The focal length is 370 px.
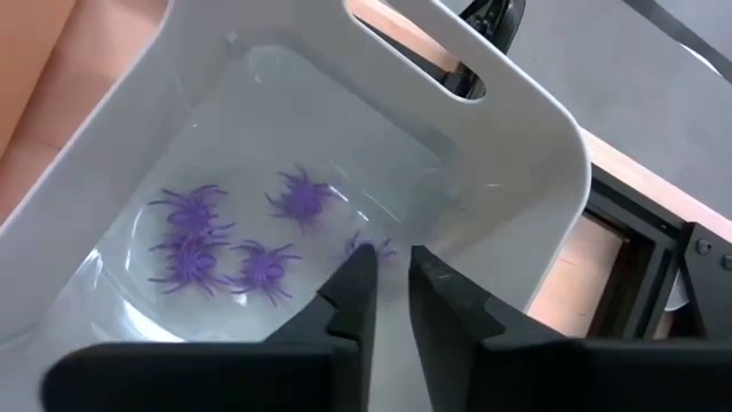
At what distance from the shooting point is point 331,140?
174 mm

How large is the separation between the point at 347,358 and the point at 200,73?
0.149m

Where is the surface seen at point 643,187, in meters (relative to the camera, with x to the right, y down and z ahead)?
(0.164, -0.009, 0.214)

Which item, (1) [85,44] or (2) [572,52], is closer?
(1) [85,44]

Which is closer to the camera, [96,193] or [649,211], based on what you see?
[96,193]

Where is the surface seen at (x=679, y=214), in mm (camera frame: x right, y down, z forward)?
(188, 7, 218)

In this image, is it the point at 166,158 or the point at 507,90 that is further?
the point at 166,158

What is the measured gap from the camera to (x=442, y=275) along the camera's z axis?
0.085m

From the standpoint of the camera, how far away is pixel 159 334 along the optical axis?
0.511 feet

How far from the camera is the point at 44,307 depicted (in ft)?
0.474

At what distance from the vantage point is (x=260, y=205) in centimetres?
16.7

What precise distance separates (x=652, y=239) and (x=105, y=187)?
0.261 m

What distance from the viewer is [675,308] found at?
20.2 cm

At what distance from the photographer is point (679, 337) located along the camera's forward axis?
0.677 feet

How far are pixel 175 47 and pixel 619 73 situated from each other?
1171 mm

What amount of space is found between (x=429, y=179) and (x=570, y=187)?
0.073 m

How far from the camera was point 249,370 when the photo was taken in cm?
3.4
